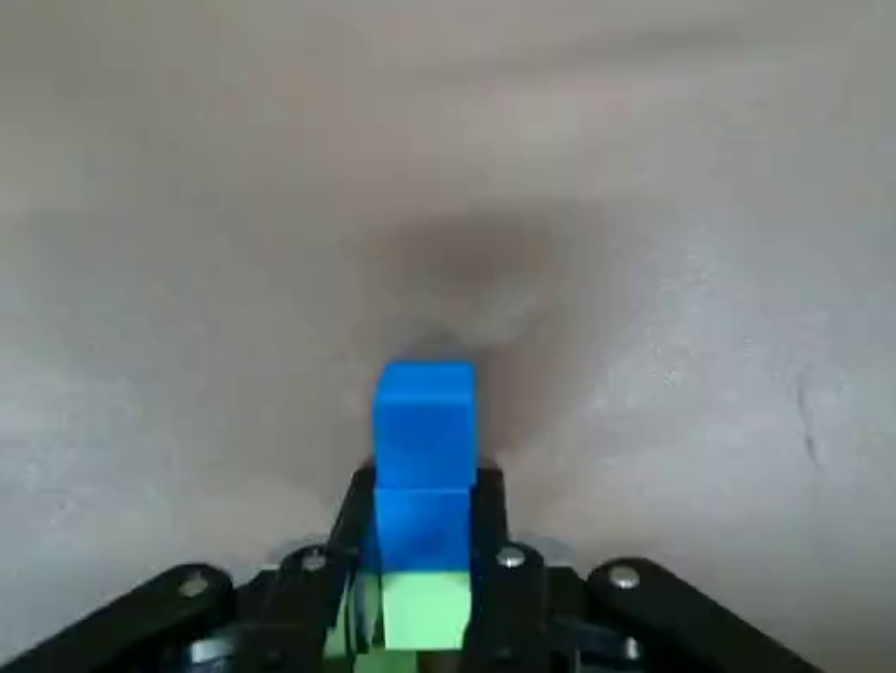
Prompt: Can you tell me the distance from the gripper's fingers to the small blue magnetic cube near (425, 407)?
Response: 34 mm.

